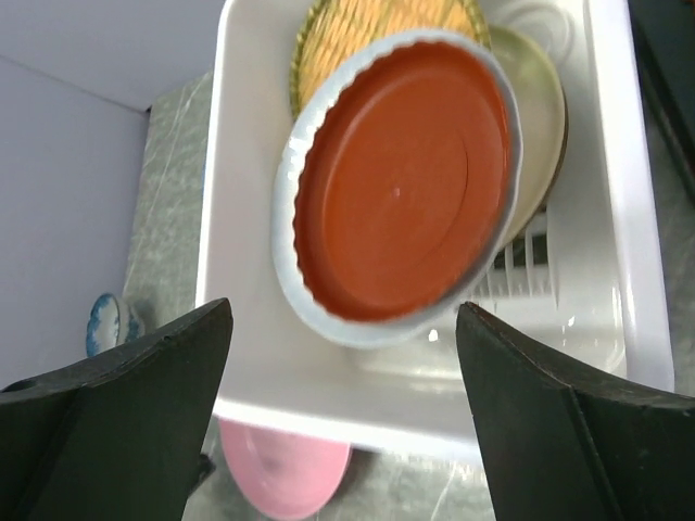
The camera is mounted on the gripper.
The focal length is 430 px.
- Along the approach direction, how far must the gripper still advance to reach the pink plate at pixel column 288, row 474?
- Around 0.031 metres.
